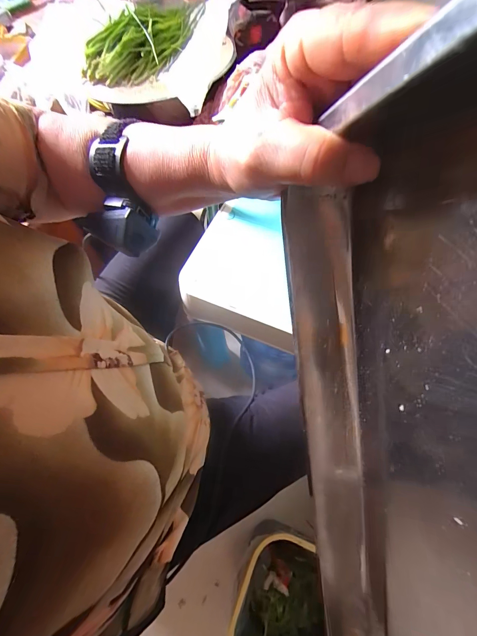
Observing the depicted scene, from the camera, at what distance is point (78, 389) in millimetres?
212

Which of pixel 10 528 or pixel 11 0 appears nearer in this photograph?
pixel 10 528

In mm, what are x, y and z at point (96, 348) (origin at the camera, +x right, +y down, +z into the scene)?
(-122, 26, 253)

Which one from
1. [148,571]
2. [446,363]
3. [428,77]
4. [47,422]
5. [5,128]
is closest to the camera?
[428,77]

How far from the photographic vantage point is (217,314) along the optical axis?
51.9 cm

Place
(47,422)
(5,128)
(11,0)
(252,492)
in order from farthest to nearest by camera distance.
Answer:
1. (11,0)
2. (252,492)
3. (5,128)
4. (47,422)

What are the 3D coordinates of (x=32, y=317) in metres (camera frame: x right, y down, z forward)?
(-0.144, -0.001, 0.206)

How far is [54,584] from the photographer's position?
0.551 ft

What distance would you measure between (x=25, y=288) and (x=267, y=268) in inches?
18.77

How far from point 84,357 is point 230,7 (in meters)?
0.750

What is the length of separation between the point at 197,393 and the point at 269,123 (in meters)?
0.368

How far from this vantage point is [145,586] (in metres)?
0.290

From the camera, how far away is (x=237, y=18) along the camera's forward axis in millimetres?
588

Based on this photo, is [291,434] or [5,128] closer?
[5,128]

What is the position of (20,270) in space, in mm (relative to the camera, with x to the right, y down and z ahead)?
(-155, -34, 209)

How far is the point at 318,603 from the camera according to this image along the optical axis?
1.905 ft

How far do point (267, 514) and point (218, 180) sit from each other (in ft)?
2.600

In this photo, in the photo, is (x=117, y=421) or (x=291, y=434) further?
(x=291, y=434)

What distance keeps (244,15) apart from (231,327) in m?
0.605

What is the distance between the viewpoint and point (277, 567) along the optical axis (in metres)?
0.620

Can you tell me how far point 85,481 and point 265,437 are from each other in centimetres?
28.8

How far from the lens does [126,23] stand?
0.596 metres

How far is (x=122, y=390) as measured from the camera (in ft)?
0.829
